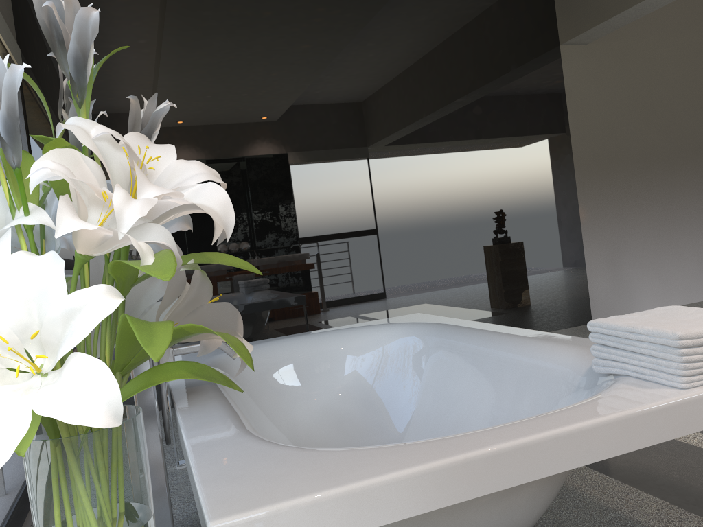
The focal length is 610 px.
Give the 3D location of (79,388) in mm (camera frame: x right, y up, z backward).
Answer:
(-261, -125, -583)

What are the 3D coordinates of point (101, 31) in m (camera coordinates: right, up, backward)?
(-1.58, 1.42, -3.84)

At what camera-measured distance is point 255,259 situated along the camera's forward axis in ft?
13.6

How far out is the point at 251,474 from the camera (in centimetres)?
116

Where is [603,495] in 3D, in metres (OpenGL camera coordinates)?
(0.82, -0.77, -1.98)

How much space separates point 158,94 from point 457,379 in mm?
2735

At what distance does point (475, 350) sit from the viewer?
2.36 meters

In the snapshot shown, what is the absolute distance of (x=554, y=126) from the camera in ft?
16.3

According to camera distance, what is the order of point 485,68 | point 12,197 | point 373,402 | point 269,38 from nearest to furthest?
point 12,197, point 373,402, point 269,38, point 485,68

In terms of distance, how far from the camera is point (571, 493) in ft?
6.65

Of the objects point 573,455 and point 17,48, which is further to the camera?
point 17,48

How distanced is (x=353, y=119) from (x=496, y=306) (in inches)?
71.3

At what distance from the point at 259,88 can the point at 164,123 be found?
0.69 metres

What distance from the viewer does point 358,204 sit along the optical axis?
14.4 feet

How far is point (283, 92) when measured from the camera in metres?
4.22

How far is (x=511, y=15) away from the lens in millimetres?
4856

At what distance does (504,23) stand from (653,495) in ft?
12.8

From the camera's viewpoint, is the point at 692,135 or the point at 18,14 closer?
the point at 18,14

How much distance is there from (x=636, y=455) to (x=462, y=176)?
278 cm

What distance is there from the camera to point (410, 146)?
454 cm

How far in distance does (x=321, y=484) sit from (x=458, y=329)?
62.8 inches

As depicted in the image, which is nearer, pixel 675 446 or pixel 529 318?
pixel 675 446

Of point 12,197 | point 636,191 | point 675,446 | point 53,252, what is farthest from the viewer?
point 636,191
